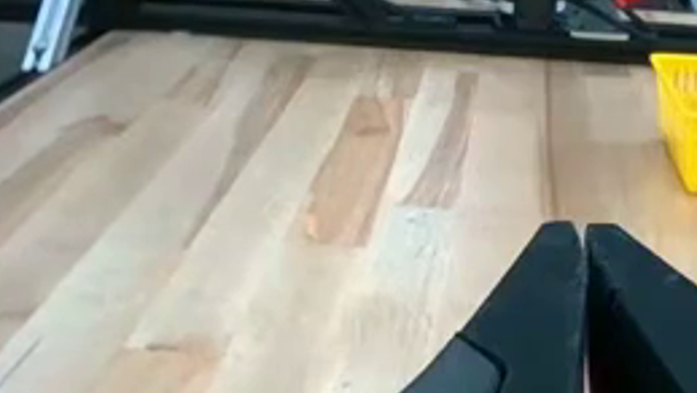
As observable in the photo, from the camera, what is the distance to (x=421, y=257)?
451 mm

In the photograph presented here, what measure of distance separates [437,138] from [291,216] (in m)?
0.137

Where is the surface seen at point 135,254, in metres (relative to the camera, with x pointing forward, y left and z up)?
(0.461, 0.100, -0.027)

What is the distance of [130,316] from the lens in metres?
0.414

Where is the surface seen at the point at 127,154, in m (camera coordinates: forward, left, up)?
(0.565, 0.129, 0.027)

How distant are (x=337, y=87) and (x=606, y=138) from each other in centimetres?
20.6

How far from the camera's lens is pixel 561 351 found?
2.89 inches

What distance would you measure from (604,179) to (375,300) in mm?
189

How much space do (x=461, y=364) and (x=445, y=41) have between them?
69.0 centimetres

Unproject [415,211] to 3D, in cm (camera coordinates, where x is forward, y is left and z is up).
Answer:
(49.5, -3.9, -0.8)

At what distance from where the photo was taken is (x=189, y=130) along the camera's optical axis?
599mm

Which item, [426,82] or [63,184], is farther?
[426,82]

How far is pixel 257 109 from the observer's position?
633 mm

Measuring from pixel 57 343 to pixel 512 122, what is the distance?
0.332m

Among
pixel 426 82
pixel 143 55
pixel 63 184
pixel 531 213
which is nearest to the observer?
pixel 531 213

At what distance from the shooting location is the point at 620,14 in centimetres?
73.4

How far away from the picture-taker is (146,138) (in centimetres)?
58.6

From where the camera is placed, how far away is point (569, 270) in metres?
0.092

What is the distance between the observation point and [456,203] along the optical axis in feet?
1.655

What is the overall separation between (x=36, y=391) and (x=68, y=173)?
19.8cm

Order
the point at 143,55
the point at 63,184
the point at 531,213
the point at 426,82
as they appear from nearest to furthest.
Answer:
the point at 531,213
the point at 63,184
the point at 426,82
the point at 143,55
